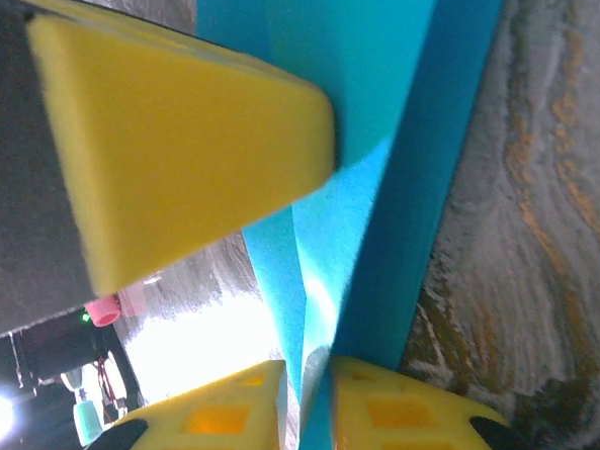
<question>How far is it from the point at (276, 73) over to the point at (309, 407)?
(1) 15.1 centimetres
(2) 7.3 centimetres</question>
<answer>(2)</answer>
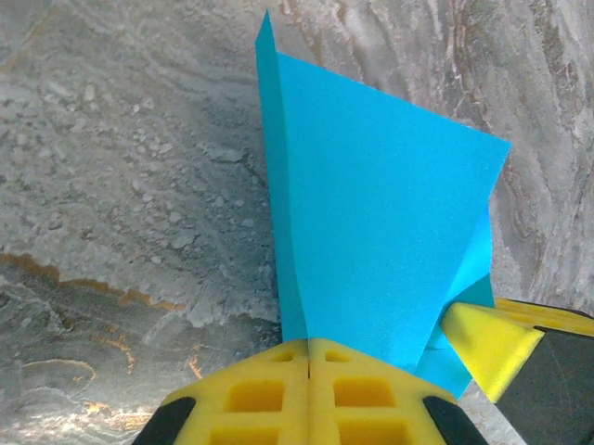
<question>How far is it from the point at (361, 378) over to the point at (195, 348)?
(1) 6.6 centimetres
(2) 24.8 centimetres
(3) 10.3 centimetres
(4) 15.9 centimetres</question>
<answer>(1)</answer>
